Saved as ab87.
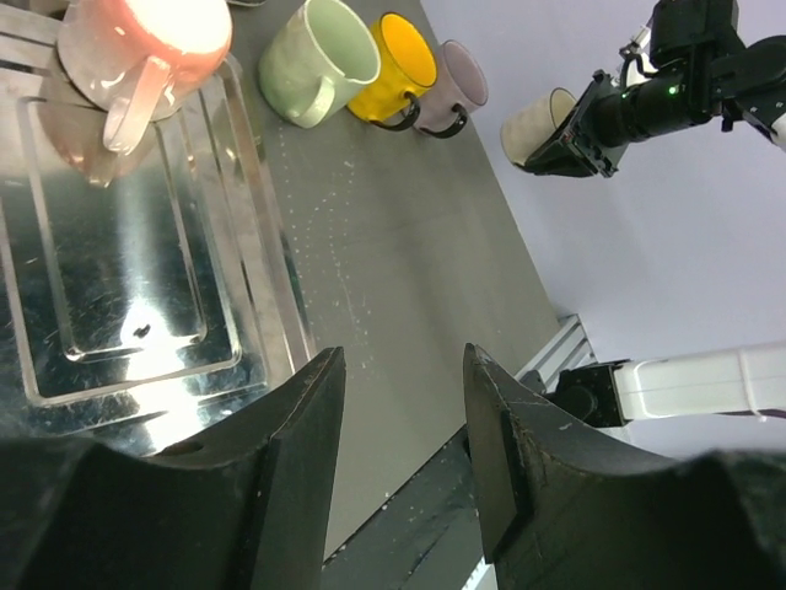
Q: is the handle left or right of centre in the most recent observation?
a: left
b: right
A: a: left
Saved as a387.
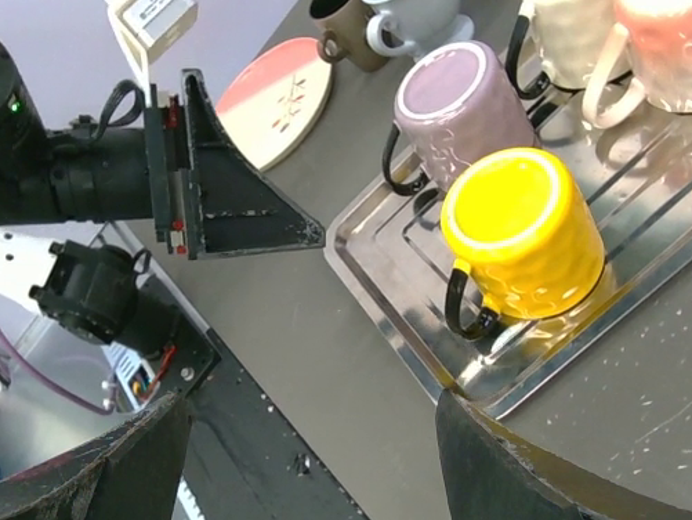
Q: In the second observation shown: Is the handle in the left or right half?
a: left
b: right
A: b: right
